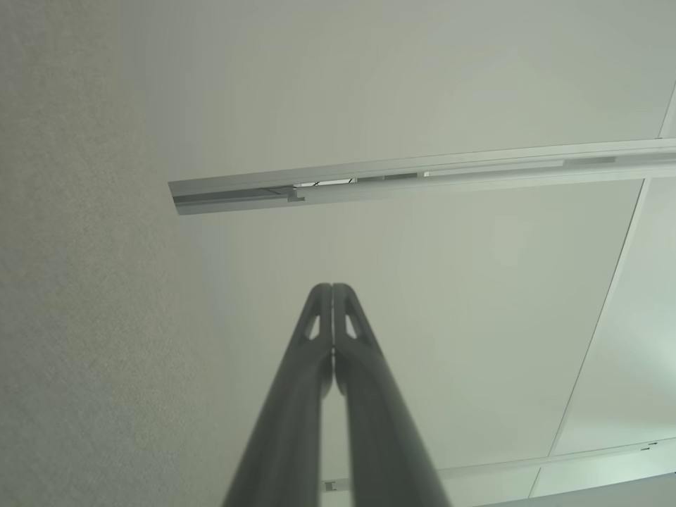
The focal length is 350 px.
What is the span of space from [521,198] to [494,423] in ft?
2.32

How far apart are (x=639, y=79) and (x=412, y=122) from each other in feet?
1.34

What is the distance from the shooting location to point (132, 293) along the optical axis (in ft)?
0.84

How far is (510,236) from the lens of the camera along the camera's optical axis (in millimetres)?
743

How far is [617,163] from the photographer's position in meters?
0.65

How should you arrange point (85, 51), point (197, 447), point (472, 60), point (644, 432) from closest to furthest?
point (85, 51) < point (197, 447) < point (472, 60) < point (644, 432)

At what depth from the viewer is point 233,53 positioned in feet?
1.79

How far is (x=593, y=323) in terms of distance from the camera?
0.87 meters

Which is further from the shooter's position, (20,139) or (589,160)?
(589,160)

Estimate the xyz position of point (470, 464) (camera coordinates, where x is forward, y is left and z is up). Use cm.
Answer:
(112.7, -42.4, -68.1)

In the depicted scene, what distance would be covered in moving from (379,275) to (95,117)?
617mm

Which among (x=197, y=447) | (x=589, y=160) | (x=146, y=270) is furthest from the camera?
(x=589, y=160)

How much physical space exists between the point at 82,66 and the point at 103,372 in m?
0.20

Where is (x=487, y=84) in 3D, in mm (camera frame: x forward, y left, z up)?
(588, -257, 290)

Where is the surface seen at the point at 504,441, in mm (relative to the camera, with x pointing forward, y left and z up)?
(1079, -513, -581)

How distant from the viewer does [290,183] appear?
2.166 feet

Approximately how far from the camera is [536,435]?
1.08 m

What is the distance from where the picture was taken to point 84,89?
221 mm

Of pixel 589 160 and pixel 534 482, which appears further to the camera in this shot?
pixel 534 482

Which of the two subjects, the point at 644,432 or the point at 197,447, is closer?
the point at 197,447

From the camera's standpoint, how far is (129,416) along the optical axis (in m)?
0.24

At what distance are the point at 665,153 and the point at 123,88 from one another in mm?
886

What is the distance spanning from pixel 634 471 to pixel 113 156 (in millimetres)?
1798
